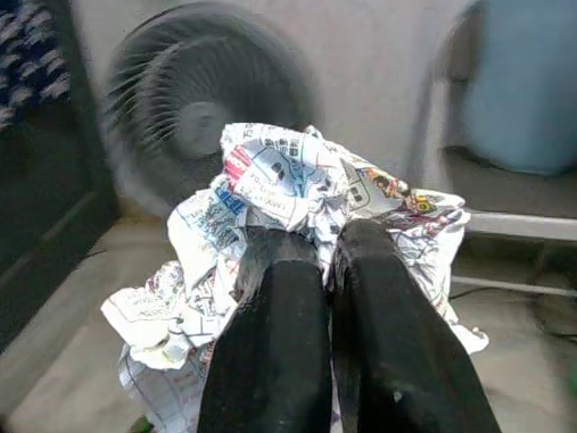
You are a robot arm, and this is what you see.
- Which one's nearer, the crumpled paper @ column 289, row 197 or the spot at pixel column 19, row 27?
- The crumpled paper @ column 289, row 197 and the spot at pixel column 19, row 27 differ in depth, and the closer of them is the crumpled paper @ column 289, row 197.
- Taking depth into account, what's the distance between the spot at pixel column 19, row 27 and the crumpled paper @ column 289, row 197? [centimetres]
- The estimated distance from the crumpled paper @ column 289, row 197 to the spot at pixel column 19, row 27 is 110.4 cm.
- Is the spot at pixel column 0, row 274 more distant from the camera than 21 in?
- yes
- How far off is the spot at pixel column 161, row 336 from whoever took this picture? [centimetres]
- In camera coordinates, the spot at pixel column 161, row 336 has a depth of 9.4 cm.
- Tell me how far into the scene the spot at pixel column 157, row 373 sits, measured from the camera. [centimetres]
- Measured from the camera, the spot at pixel column 157, row 373 is 10.3 cm away.
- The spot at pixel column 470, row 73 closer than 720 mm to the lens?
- no
